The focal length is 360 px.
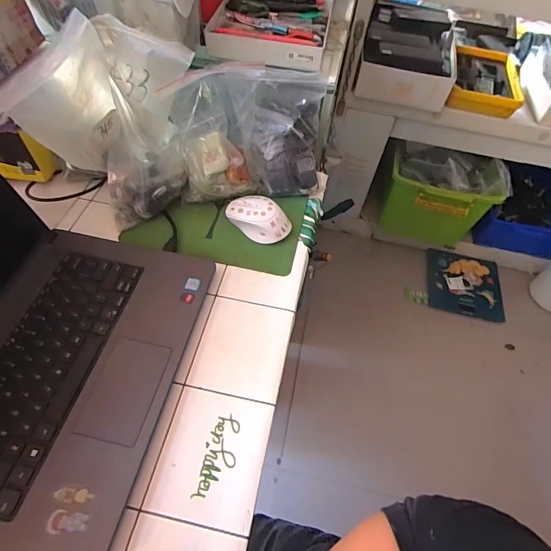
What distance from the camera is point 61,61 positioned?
371 millimetres

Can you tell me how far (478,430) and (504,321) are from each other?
409 mm

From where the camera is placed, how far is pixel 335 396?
3.973 ft

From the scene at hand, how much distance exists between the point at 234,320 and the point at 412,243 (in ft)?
3.819

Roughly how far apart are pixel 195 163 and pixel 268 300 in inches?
8.99

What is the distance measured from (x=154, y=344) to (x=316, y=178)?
34.6 centimetres

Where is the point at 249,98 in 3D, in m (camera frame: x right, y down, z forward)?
(-0.035, -0.244, 0.489)

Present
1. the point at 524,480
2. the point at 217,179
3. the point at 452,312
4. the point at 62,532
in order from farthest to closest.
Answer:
the point at 452,312 → the point at 524,480 → the point at 217,179 → the point at 62,532

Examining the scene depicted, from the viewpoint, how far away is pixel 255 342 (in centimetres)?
44.5

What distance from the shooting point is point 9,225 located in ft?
1.504

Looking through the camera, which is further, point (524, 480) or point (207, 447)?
point (524, 480)

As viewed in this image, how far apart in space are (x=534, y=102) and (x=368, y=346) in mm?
885

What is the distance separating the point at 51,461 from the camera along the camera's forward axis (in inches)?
13.75

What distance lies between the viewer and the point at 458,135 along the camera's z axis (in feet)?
3.480

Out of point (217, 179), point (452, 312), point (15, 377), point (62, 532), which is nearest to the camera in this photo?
point (62, 532)

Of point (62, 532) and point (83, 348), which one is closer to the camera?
point (62, 532)

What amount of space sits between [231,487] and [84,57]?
482 millimetres

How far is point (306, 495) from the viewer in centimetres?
104.4

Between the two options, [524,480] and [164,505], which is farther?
[524,480]

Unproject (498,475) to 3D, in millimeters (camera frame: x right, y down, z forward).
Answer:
(664, 592, 1081)

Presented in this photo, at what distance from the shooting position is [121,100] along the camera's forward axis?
0.468m

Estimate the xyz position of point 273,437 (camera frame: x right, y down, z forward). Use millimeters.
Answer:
(-4, 456, 1031)

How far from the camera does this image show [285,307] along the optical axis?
0.472 meters
